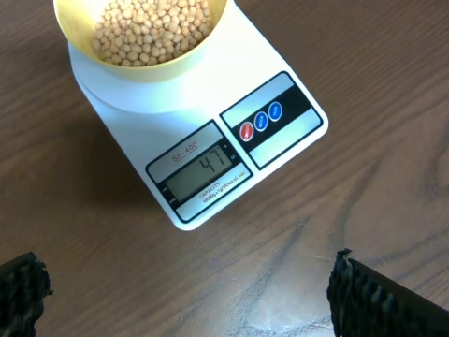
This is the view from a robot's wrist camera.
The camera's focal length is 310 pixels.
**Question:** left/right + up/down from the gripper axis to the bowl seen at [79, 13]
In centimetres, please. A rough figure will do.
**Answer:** 8 cm left and 8 cm up.

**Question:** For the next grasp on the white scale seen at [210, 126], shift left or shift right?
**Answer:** Right.

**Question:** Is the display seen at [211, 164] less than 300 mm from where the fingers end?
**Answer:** Yes.

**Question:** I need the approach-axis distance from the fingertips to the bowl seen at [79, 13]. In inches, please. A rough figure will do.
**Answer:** Around 7 in.

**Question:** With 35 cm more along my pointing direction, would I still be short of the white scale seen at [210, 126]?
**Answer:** No.

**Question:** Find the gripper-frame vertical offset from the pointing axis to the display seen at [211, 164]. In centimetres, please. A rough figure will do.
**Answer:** 3 cm down.

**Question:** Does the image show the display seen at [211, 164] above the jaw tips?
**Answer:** Yes.

